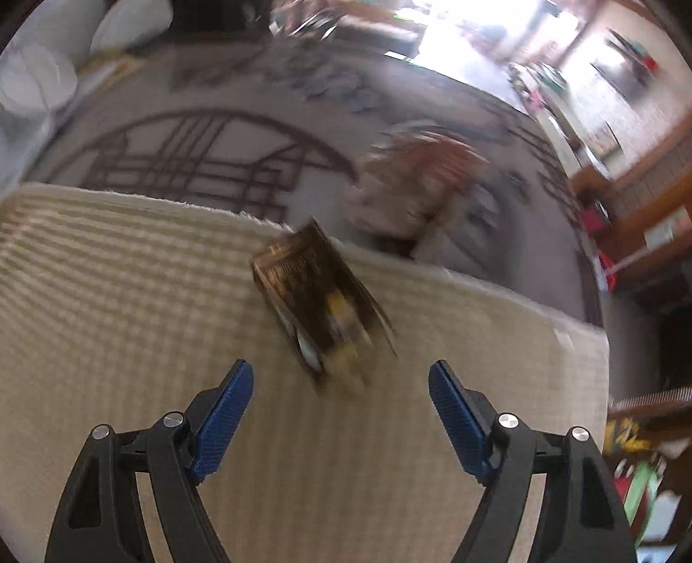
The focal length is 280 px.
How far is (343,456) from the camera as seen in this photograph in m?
0.130

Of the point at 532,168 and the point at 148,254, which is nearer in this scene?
the point at 148,254

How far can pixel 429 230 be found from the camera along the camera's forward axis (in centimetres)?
16.1

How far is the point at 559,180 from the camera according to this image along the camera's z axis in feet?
0.972

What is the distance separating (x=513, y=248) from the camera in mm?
215

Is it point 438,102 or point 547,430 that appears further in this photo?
point 438,102

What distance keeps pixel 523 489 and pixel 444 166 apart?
0.498 ft

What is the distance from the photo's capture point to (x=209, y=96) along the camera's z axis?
8.41 inches

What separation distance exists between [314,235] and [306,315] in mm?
47

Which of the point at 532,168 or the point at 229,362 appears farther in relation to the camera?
the point at 532,168

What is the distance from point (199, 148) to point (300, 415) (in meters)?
0.211

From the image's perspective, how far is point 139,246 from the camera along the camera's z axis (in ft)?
0.479

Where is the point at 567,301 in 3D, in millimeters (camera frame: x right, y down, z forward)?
(222, 17, 212)

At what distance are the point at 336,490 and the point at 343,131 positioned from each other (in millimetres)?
268

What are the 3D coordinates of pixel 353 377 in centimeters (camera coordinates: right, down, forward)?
(0.4, 5.3, 14.7)

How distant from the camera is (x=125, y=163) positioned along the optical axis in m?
0.168

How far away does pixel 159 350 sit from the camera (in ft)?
0.421

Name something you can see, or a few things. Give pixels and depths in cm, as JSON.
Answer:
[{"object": "grey patterned cover", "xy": [205, 155], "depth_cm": 18.5}, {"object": "striped cloth", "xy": [115, 305], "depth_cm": 12.9}]
